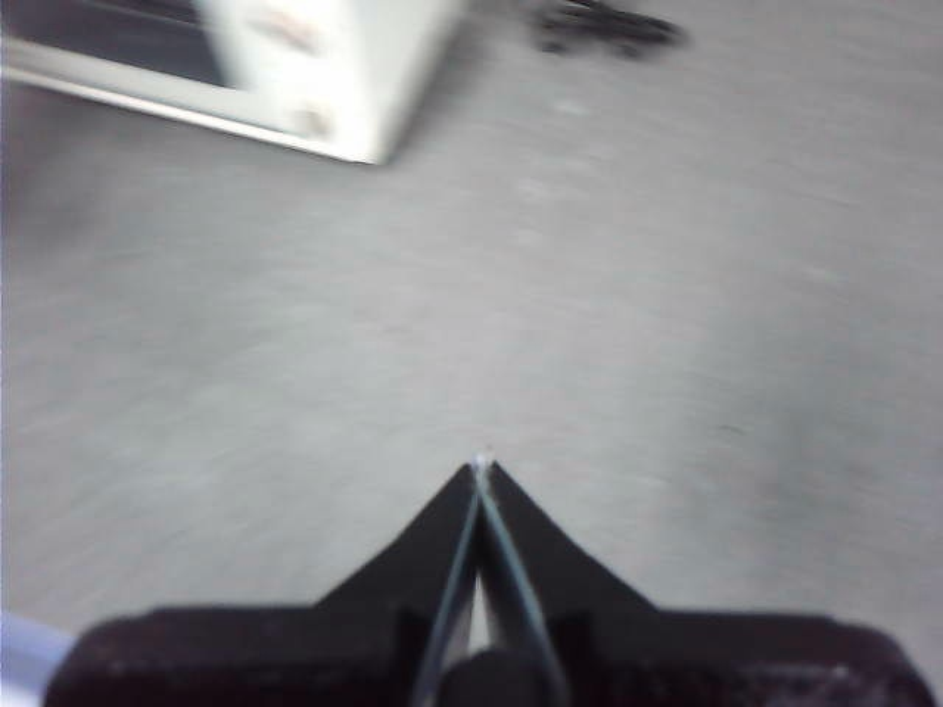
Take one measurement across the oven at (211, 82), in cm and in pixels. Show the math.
True span ≈ 33.1 cm
Opposite edges: (25, 82), (428, 82)
Span in the image = 428 - 25 = 403 px
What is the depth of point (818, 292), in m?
0.51
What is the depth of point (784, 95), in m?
0.59
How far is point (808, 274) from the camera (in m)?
0.52
